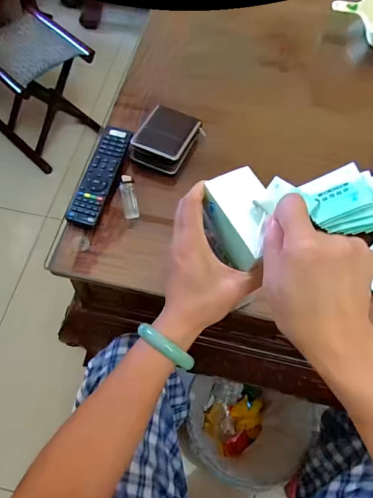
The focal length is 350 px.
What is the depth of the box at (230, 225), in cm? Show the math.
Edges: (244, 166), (241, 271)
Real span parallel to the image plane ≈ 10.1 cm
Apparent span = √((244 - 241)² + (271 - 166)²) = 105 px
Depth = focal length × real span / apparent span = 350 × 10.1 / 105 = 33.7 cm
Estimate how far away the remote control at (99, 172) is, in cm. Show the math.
Edges: (122, 129), (78, 226)
Real span parallel to the image plane ≈ 15.7 cm
Apparent span = √((122 - 78)² + (226 - 129)²) = 107 px
Depth = focal length × real span / apparent span = 350 × 15.7 / 107 = 51.4 cm
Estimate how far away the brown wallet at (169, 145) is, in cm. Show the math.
Edges: (179, 111), (147, 168)
Real span parallel to the image plane ≈ 10.2 cm
Apparent span = √((179 - 147)² + (168 - 111)²) = 65 px
Depth = focal length × real span / apparent span = 350 × 10.2 / 65 = 54.9 cm
